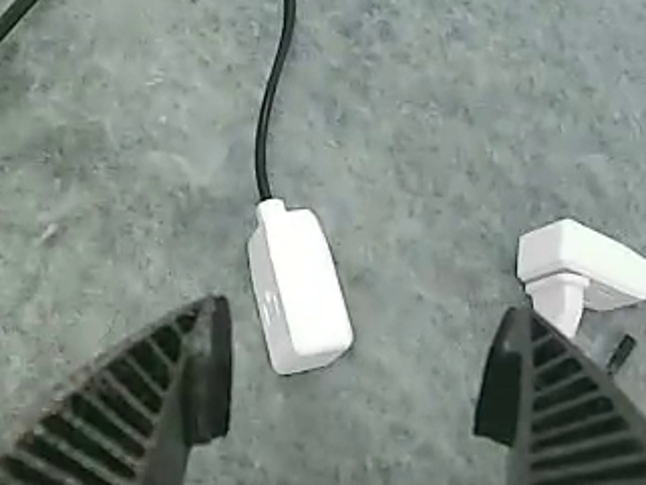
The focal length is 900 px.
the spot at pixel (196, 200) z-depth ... 12.7 inches
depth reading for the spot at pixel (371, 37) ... 14.7 inches
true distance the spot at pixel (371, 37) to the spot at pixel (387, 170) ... 2.4 inches
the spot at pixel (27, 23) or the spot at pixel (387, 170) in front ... the spot at pixel (27, 23)
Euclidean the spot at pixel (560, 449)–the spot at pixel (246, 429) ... 8.5 inches
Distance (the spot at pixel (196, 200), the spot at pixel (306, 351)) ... 2.8 inches
